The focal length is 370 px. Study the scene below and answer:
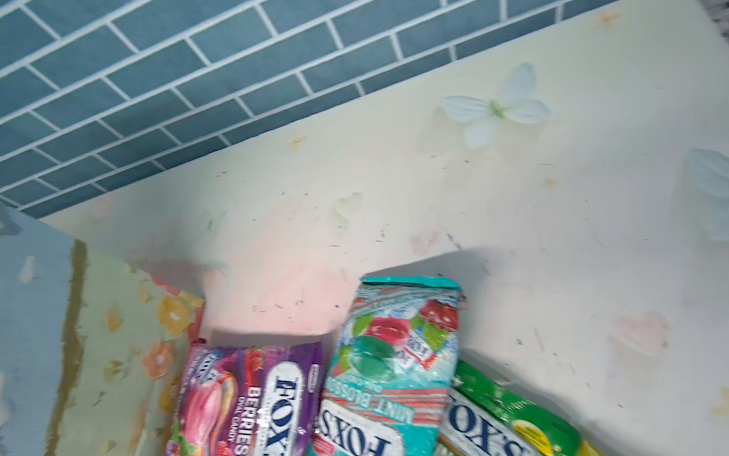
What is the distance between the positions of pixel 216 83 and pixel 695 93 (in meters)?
0.527

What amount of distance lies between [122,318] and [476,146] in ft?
1.225

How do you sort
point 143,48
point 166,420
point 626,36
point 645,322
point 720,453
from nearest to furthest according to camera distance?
point 720,453
point 645,322
point 166,420
point 626,36
point 143,48

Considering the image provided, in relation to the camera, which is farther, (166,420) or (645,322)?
(166,420)

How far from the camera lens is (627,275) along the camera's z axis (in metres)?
0.281

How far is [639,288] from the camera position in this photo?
0.896ft

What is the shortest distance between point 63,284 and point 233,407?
0.159 meters

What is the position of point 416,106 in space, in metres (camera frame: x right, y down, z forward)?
(0.065, -0.133, 0.455)

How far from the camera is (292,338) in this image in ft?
1.225

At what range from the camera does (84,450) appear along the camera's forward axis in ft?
0.902

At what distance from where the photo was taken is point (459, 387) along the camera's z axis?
11.03 inches

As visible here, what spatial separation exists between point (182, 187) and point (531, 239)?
481mm

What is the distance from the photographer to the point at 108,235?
56.6 cm

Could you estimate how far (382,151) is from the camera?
0.443 metres

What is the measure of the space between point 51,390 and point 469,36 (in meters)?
0.507

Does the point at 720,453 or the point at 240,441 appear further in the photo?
the point at 240,441

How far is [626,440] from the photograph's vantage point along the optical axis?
23.2cm

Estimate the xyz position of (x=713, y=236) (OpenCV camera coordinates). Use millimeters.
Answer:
(274, 6, 272)

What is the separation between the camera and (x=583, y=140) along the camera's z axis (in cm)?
35.3

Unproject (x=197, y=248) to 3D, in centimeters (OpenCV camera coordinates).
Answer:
(-21.3, 2.8, 48.7)

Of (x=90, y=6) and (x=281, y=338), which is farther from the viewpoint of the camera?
(x=90, y=6)

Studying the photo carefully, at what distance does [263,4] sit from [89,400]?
391 mm

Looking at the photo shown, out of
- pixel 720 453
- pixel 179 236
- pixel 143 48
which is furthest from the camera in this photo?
pixel 179 236
